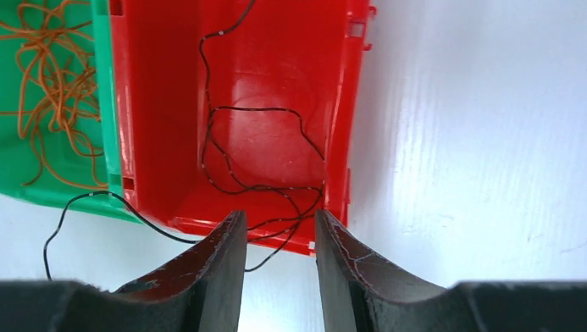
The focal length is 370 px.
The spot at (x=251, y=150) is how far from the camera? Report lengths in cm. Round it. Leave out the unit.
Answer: 26
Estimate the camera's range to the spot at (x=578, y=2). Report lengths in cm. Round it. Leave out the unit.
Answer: 20
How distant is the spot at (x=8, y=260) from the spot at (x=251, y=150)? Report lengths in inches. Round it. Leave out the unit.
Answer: 11
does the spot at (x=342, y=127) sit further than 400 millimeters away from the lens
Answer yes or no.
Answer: No
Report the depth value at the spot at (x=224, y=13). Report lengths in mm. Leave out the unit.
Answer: 235
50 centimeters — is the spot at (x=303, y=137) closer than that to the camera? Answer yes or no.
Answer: Yes
